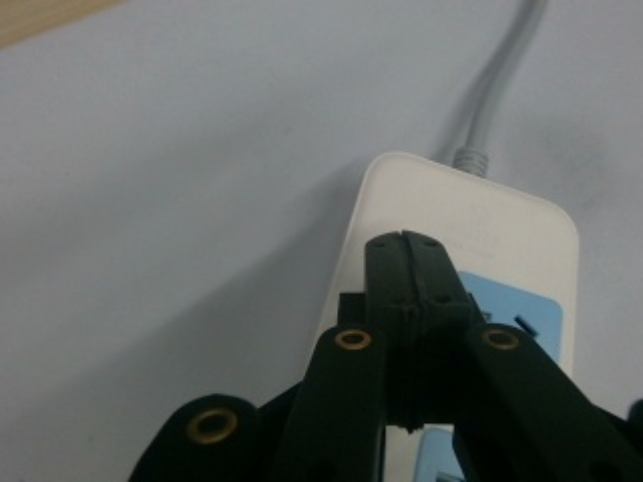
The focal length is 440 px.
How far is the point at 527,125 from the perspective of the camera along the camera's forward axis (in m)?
0.180

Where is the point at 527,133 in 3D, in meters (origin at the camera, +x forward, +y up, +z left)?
(0.179, 0.046, -0.088)

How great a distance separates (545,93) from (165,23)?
164 millimetres

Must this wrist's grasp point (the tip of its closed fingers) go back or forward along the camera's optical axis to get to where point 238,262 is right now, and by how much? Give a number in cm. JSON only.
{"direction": "forward", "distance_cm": 3.4}

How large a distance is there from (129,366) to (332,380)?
0.092 m

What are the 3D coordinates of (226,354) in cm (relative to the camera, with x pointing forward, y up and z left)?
(13.6, -3.5, 2.9)

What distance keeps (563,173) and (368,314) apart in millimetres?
139

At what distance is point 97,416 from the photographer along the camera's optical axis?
127 millimetres

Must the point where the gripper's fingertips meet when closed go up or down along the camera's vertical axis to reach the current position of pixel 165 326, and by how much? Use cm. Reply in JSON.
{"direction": "down", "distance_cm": 1.8}

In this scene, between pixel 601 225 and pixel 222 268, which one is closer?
pixel 222 268

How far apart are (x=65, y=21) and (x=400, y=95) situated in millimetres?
134

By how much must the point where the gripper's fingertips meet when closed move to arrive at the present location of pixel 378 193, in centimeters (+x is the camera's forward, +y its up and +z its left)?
(1.4, 2.1, 0.3)

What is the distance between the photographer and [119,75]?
0.546 feet

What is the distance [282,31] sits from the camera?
18.2 cm

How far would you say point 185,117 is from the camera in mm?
163

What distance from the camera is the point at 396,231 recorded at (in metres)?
0.122

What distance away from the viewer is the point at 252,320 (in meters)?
0.140

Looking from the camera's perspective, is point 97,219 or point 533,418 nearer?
point 533,418

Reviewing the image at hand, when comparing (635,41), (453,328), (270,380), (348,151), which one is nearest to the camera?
(453,328)

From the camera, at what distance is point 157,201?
0.494ft

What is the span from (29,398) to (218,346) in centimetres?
5.1

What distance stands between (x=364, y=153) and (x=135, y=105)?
0.085 meters

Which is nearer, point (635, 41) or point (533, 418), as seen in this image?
point (533, 418)

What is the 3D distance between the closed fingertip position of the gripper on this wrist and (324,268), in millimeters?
41

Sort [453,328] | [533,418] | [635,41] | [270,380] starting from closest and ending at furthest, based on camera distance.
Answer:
[533,418] < [453,328] < [270,380] < [635,41]

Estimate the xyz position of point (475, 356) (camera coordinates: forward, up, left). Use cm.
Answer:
(6.6, -1.8, -2.4)

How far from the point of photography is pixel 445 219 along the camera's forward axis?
12.5 cm
